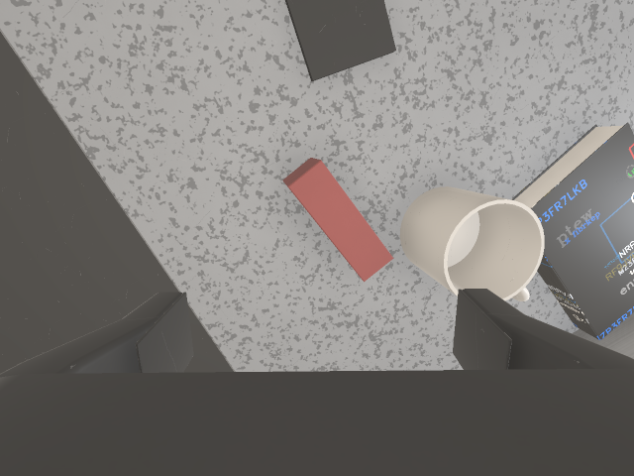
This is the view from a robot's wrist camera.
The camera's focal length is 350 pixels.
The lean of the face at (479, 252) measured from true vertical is 0 deg.
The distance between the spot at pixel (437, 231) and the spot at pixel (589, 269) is 8.0 inches.
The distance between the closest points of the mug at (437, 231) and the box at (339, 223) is 1.1 inches.
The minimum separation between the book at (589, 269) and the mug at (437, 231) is 0.8 inches.
